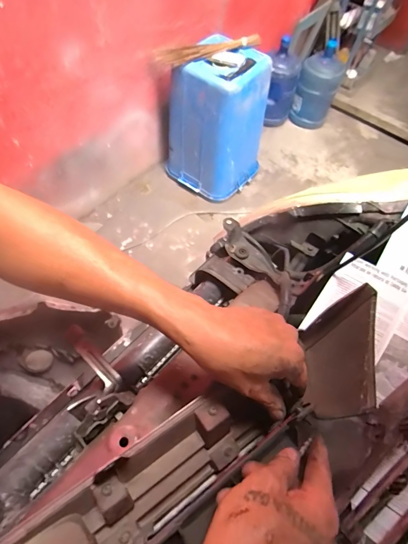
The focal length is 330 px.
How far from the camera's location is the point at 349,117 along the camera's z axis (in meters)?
2.168

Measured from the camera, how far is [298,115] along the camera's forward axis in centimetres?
208.4

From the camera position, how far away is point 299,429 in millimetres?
330

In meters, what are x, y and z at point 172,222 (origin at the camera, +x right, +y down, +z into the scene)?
(-0.166, -0.260, 1.699)

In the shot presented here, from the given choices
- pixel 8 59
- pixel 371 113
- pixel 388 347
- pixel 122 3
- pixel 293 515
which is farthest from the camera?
pixel 371 113

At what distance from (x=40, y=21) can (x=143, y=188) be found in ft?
2.808

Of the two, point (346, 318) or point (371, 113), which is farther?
point (371, 113)

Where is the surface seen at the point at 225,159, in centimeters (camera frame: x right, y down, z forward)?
(10.7, -54.8, 158.9)

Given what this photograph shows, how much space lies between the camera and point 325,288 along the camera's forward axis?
50.0 centimetres

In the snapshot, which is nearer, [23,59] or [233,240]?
[233,240]

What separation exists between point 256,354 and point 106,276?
15.3 cm

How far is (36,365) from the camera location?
50.04 inches

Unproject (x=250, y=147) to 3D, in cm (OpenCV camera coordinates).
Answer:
(24.7, -66.2, 172.4)

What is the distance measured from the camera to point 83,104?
1316 mm

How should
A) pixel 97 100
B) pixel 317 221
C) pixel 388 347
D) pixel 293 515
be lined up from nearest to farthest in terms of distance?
pixel 293 515
pixel 388 347
pixel 317 221
pixel 97 100

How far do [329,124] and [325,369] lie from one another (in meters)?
2.168

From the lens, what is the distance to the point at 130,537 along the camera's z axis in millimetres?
299

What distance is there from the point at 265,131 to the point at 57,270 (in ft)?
6.724

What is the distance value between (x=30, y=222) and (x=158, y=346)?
0.266 metres

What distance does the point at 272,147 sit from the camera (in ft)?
6.684

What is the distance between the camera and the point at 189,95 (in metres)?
1.430

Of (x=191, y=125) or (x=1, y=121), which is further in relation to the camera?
(x=191, y=125)

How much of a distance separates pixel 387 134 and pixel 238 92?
1271 millimetres
